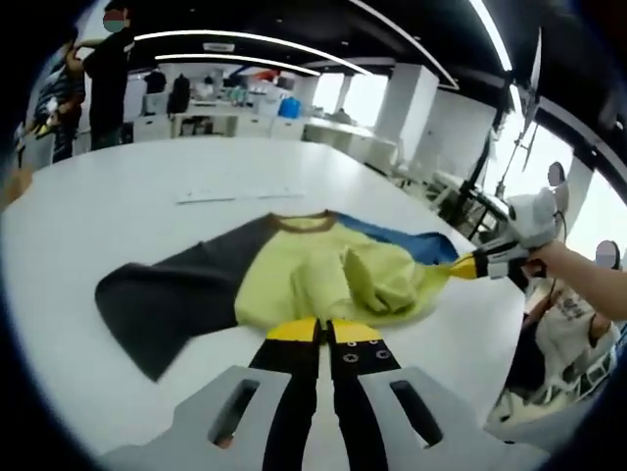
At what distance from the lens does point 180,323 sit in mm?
161

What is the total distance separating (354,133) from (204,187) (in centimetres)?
275.0

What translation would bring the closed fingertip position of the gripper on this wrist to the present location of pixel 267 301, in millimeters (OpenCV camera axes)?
(-59, 30, 98)

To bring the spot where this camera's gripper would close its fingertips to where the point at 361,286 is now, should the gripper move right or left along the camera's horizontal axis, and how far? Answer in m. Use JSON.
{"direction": "right", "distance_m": 0.049}

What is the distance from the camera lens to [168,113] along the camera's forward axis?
1379 millimetres

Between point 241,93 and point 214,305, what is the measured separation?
18.939ft

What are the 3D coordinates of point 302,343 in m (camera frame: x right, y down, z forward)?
(-0.009, 0.052, 0.086)

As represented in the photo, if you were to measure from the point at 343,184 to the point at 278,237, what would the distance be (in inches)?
14.04

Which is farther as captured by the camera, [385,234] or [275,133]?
[275,133]

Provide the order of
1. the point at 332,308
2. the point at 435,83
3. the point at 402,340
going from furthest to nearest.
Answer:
the point at 435,83
the point at 402,340
the point at 332,308

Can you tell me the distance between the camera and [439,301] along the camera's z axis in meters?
0.292

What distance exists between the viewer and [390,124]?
3795mm

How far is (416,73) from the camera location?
2.978 m

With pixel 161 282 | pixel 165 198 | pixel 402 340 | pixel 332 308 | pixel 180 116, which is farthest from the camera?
pixel 180 116

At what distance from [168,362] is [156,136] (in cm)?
219.1

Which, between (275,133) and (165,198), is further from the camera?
(275,133)

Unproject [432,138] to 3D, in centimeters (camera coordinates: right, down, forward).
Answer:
(260.2, -216.2, 406.6)

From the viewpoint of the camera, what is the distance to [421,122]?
3.701 meters

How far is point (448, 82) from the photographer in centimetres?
325.6

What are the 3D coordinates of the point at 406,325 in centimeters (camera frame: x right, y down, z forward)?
(11.1, 12.5, 24.0)

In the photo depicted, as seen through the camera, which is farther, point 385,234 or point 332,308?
point 385,234

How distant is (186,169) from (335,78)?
6.643m

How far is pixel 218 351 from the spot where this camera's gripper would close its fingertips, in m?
0.123

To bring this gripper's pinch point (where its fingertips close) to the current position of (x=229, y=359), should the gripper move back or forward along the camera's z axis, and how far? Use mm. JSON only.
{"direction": "forward", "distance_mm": 33}

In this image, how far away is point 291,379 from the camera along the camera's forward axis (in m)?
0.060

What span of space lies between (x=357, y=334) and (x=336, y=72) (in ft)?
23.540

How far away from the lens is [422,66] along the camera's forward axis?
111.26 inches
